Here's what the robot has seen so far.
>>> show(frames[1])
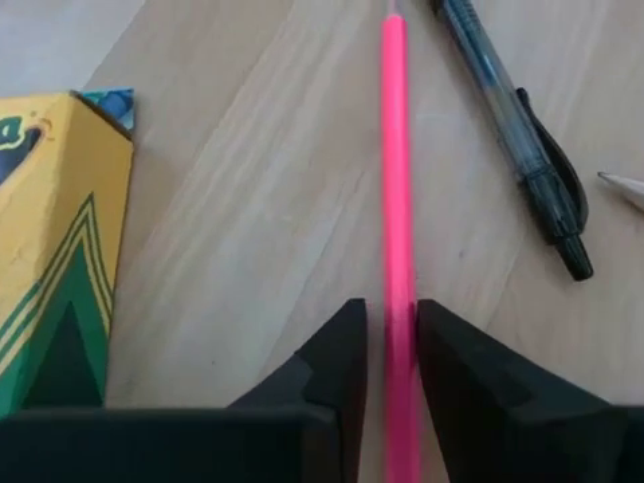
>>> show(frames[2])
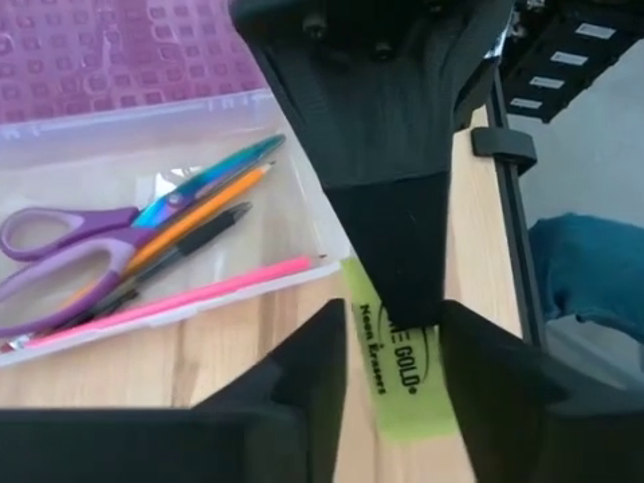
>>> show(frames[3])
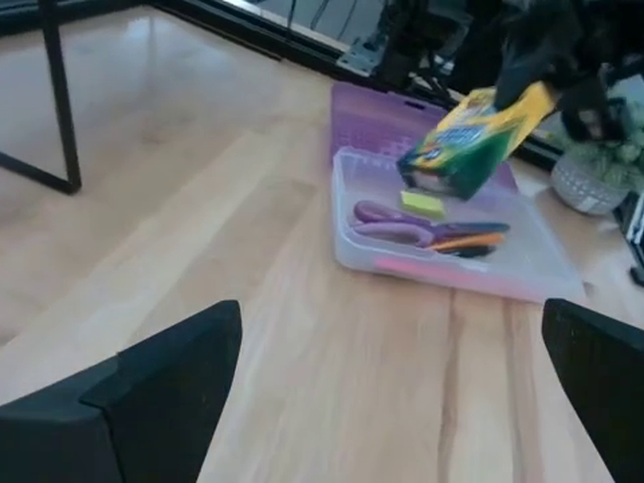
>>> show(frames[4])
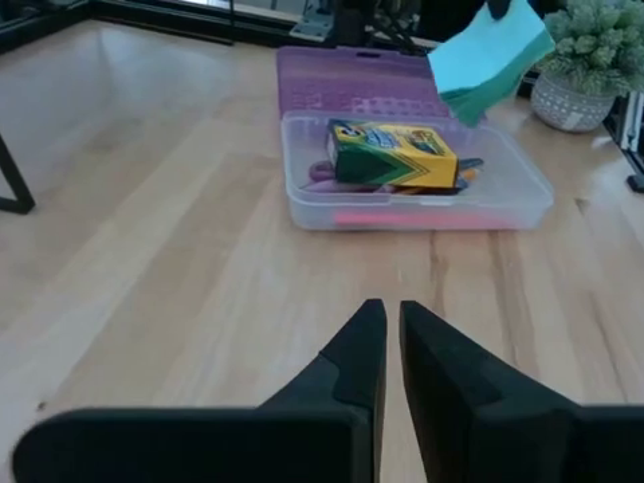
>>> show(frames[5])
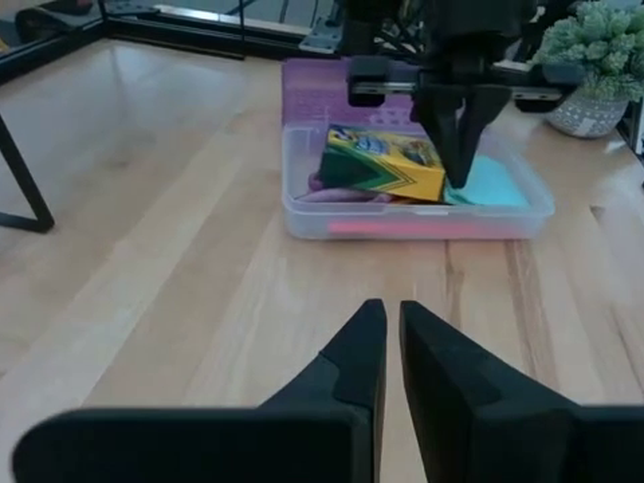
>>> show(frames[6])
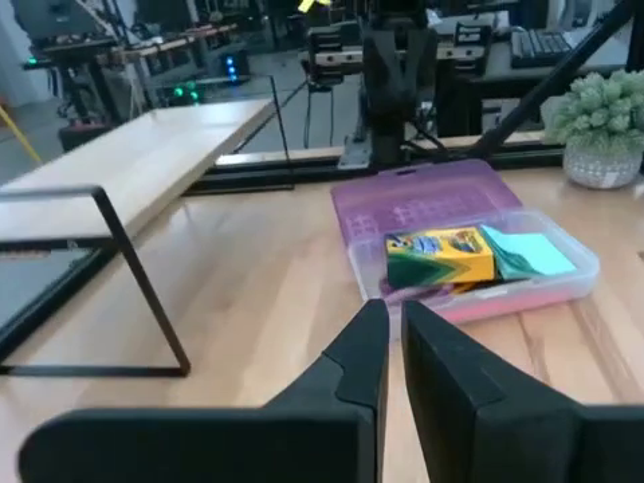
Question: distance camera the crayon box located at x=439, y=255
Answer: Around 39.3 centimeters.

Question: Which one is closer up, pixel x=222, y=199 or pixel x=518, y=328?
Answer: I'd say pixel x=518, y=328.

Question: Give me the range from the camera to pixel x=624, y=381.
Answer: Somewhere near 29.5 centimeters.

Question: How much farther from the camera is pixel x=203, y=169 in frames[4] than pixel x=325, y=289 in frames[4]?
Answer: Roughly 8.9 centimeters.

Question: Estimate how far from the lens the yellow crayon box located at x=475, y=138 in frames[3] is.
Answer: About 30.6 centimeters.

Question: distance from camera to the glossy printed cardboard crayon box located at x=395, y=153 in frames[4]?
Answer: 33.7 centimeters from the camera.

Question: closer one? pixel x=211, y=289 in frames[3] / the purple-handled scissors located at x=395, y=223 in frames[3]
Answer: The nearer one is pixel x=211, y=289 in frames[3].

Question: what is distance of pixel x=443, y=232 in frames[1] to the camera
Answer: Somewhere near 10.1 centimeters.

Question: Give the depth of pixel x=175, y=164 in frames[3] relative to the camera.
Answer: Roughly 37.4 centimeters from the viewpoint.

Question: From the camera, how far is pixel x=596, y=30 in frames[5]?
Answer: The depth is 43.5 centimeters.

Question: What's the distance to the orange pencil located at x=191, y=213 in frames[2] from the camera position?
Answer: Estimated at 26.9 centimeters.

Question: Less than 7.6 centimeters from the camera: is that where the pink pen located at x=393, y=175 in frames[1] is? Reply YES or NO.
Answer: NO

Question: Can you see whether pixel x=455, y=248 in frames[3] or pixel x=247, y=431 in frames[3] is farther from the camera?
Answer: Pixel x=455, y=248 in frames[3] sits farther back.

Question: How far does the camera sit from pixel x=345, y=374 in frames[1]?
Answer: It's roughly 6.7 centimeters from the lens.

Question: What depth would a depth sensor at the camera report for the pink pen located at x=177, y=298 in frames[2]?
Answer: About 25.3 centimeters from the camera.

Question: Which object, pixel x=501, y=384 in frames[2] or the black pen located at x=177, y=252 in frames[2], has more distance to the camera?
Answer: The black pen located at x=177, y=252 in frames[2] sits farther back.

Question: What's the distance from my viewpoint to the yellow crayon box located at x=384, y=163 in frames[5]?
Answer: Somewhere near 33.9 centimeters.

